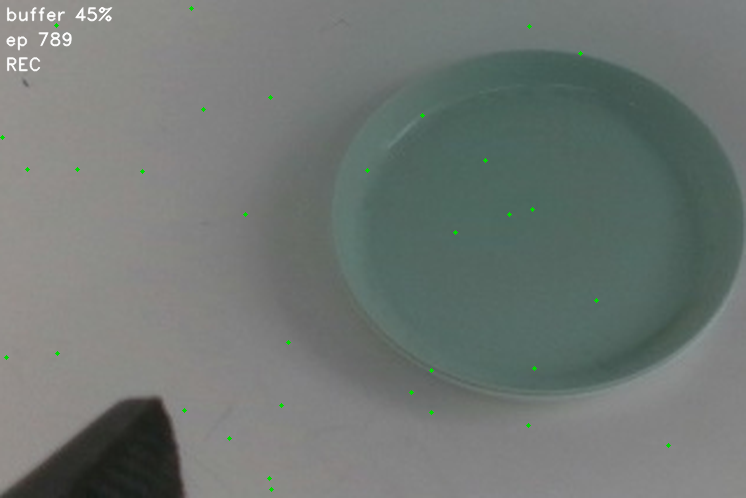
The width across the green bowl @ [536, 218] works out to 18 centimetres.
